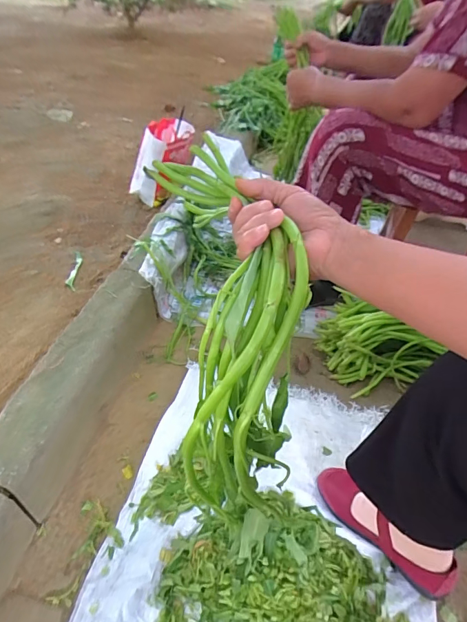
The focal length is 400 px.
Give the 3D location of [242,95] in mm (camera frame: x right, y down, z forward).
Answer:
(41, -963, 1773)

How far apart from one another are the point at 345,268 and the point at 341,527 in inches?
19.82

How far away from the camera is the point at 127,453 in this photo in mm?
737

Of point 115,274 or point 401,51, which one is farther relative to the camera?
point 401,51

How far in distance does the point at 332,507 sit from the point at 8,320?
2.332 feet

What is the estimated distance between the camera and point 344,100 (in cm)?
81.4

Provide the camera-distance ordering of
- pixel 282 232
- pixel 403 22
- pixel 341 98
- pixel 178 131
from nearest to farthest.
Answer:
pixel 282 232
pixel 341 98
pixel 178 131
pixel 403 22

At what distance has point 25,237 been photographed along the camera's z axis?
1.04 meters

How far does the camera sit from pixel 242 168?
1.44 metres

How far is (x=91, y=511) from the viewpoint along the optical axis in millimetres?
661

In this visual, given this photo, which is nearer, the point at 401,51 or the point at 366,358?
the point at 366,358

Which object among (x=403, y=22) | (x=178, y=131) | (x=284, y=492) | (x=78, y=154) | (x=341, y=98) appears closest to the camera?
(x=284, y=492)

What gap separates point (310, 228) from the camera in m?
0.35

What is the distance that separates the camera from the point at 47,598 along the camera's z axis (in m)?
0.57

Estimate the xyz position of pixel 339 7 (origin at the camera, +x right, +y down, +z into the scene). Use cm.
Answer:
(59.6, -170.3, 222.7)

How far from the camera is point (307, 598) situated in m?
0.57

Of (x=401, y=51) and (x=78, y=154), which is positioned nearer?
(x=401, y=51)

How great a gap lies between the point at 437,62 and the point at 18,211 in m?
1.06

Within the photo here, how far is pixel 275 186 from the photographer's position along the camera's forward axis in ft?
1.19

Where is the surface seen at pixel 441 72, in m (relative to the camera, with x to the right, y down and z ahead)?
(0.352, -0.405, 0.675)

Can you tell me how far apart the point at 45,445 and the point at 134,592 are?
24.6cm

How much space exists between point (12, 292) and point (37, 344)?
18.7 cm

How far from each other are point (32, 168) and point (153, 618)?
4.315ft
